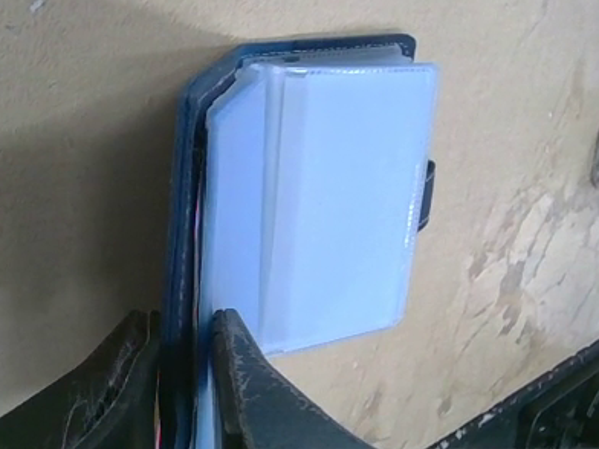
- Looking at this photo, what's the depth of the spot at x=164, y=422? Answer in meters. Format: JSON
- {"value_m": 0.140}
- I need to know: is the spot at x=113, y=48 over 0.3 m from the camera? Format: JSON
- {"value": false}
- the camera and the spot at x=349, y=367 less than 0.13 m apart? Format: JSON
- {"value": false}
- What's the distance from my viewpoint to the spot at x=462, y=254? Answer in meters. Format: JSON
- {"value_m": 0.319}
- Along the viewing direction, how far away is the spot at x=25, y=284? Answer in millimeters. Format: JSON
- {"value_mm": 157}
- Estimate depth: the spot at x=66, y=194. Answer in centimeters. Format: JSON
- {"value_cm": 15.7}
